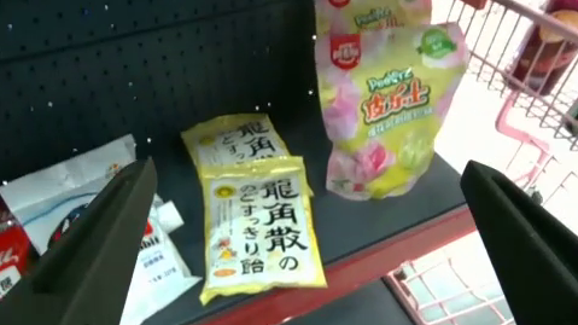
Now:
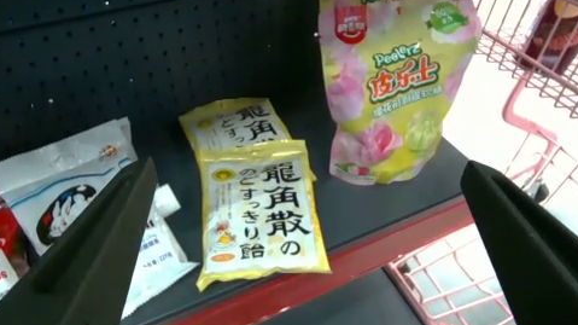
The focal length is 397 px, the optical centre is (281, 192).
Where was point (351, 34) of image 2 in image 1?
[346, 60]
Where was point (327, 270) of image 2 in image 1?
[323, 284]
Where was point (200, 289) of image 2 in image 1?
[203, 303]
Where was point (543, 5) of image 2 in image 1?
[528, 30]
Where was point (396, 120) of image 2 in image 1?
[389, 139]
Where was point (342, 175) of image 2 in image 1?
[338, 191]
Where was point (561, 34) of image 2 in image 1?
[546, 57]
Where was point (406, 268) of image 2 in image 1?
[402, 275]
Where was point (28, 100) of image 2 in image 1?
[37, 121]
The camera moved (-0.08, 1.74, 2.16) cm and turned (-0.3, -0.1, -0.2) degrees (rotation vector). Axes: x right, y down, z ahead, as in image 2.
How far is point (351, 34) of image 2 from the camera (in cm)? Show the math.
Match in image 1: (346, 60)
Lens distortion: small
Without the rotation = (346, 60) rotated by (0.3, 0.1, 0.2) degrees = (347, 58)
Shift in y = 58 - 34 = 24 px
Pixels from centre = 58 - 192 = -134 px
Depth = (focal length · move down - pixels from centre · move ahead) / shift = (397 · 1.74 - (-134) · 2.16) / 24 = (690.78 - (-289.44)) / 24 = 980.22 / 24 = 40.8 cm
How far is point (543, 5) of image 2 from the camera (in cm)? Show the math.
Match in image 1: (528, 30)
Lens distortion: small
Without the rotation = (528, 30) rotated by (0.3, 0.1, 0.2) degrees = (530, 28)
Shift in y = 28 - 5 = 23 px
Pixels from centre = 28 - 192 = -164 px
Depth = (focal length · move down - pixels from centre · move ahead) / shift = (397 · 1.74 - (-164) · 2.16) / 23 = (690.78 - (-354.24)) / 23 = 1045.02 / 23 = 45.4 cm
